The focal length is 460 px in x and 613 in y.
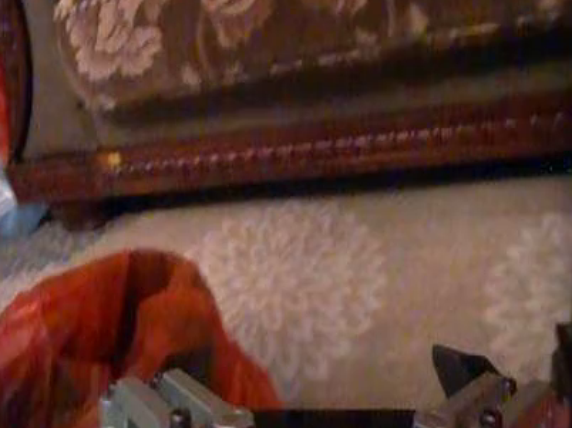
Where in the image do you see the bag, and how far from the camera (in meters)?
(70,353), 0.460 meters

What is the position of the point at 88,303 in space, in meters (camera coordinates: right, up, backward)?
(-0.200, -0.068, -0.475)

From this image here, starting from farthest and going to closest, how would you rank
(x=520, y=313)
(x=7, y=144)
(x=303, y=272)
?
(x=7, y=144) → (x=303, y=272) → (x=520, y=313)

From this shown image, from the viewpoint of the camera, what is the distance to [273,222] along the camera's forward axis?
101.1 cm

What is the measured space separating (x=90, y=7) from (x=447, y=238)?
2.366 feet

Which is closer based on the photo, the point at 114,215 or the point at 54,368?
the point at 54,368

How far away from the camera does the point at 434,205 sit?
0.922 meters

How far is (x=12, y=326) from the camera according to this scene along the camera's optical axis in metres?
0.437

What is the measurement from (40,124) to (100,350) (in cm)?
71.4

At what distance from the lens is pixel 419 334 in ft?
2.325

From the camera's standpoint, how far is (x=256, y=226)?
1015mm

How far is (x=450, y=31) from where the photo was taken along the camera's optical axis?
2.248 feet

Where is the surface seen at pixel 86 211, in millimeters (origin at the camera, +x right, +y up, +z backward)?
(-495, 5, -1155)

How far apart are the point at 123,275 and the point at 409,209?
0.612 metres

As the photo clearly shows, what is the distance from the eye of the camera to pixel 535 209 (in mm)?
841

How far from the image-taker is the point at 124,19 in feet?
2.695

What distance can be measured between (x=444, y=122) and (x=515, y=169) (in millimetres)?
218

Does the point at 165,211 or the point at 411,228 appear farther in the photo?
the point at 165,211
